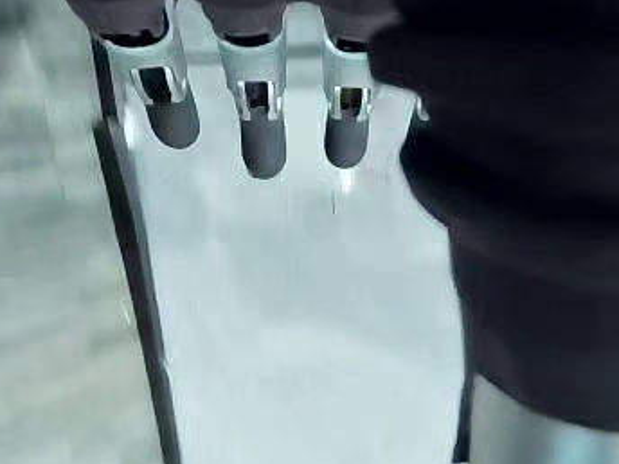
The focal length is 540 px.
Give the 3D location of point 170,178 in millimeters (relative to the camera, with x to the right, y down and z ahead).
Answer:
(-191, -72, 758)

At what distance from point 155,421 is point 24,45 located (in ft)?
1.845

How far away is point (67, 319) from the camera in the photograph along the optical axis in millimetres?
757

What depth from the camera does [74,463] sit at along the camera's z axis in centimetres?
79.8

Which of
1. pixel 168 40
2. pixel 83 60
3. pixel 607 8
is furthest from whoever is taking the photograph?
pixel 83 60

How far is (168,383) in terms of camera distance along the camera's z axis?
86.9 centimetres

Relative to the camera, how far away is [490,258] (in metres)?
0.071

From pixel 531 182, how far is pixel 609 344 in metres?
0.027

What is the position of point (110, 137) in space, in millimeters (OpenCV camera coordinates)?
(-268, -127, 748)

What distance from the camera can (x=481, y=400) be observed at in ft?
0.312

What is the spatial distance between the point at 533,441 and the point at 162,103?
124 mm

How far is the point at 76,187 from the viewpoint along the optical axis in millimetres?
730

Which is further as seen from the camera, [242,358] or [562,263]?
[242,358]

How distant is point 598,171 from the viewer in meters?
0.062

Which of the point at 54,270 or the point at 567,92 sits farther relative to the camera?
the point at 54,270

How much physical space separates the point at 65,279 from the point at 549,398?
0.756 metres

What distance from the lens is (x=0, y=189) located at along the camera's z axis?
672mm

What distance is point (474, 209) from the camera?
0.068 meters

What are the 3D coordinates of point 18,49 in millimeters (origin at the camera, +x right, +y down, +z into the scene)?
(-335, -211, 646)

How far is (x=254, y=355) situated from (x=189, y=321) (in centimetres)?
14.9

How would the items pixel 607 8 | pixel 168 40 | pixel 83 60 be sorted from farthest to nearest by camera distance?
pixel 83 60 > pixel 168 40 > pixel 607 8

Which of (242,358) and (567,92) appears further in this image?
(242,358)
